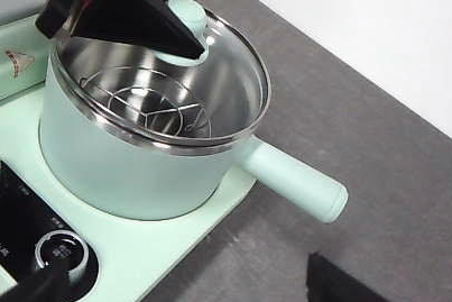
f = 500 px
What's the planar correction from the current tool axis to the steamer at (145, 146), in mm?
26mm to the left; 37mm down

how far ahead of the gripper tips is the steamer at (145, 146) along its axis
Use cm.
18.3cm

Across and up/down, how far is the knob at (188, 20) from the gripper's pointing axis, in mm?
1mm to the right; 33mm up

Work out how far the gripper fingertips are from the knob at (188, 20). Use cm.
22.4cm

